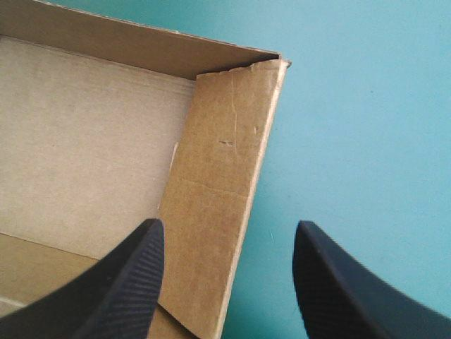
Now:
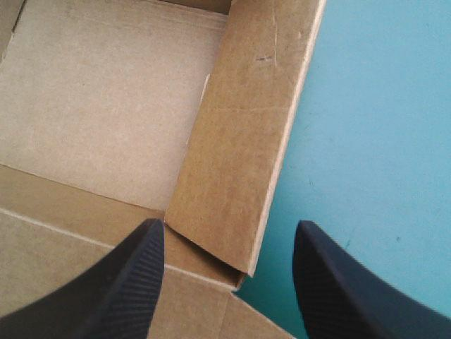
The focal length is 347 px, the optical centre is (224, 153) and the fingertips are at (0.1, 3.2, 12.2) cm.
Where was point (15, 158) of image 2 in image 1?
out of view
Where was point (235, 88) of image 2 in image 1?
[200, 164]
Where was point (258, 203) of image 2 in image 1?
[222, 282]
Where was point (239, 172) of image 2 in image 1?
[205, 249]
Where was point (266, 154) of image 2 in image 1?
[228, 237]
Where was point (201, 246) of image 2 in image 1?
[173, 315]
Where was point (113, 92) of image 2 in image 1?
[83, 153]
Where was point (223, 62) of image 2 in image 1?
[190, 134]
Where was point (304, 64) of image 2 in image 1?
[258, 159]
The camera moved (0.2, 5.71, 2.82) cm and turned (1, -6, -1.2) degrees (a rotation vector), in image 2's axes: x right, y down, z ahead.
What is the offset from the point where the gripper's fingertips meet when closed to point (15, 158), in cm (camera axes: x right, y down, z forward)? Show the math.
In image 1: out of view, so can't triangulate
Depth by eye ≈ 30.9 cm
Right of the camera ≈ -18.4 cm
Down from the camera ≈ 0.5 cm
From the fingertips = (right, down, depth) - fingertips = (-18.4, 0.5, 30.9) - (0.1, 3.2, 12.2) = (-18.5, -2.7, 18.7) cm
Is that point where the fingertips would close? no
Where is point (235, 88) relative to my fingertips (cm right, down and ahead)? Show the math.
In image 1: (200, 164)
Lens distortion: small
Without the rotation = (200, 164) rotated by (-1, 6, 1.2) degrees = (236, 170)
Shift in y = 170 - 88 = 82 px
Pixels from centre = 170 - 153 = 17 px
Depth = (focal length × move down - pixels from centre × move ahead) / shift = (347 × 5.71 - 17 × 2.82) / 82 = (1981.37 - 47.94) / 82 = 1933.43 / 82 = 23.6 cm
Right of the camera = (x - centre x) × depth / focal length = (235 - 224) × 23.6 / 347 = 0.7 cm
Down from the camera = (y - centre y) × depth / focal length = (88 - 153) × 23.6 / 347 = -4.4 cm
From the fingertips = (right, down, depth) - fingertips = (0.7, -4.4, 23.6) - (0.1, 3.2, 12.2) = (0.6, -7.6, 11.4) cm
Is that point where the fingertips would close? no
